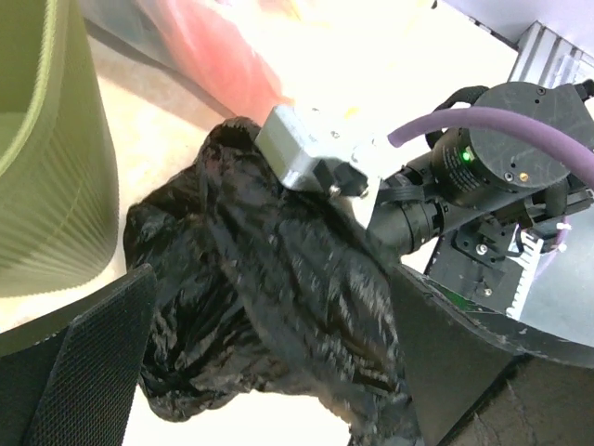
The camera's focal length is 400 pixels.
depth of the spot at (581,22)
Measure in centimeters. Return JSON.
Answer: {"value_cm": 63.1}
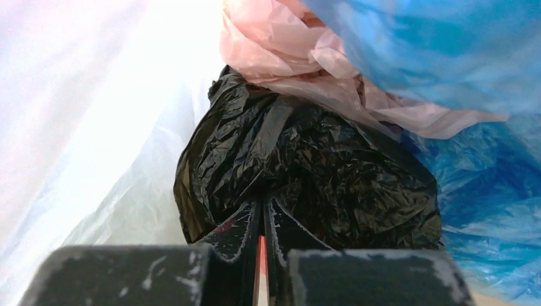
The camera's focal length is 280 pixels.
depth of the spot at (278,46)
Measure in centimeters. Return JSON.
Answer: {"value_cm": 11.7}
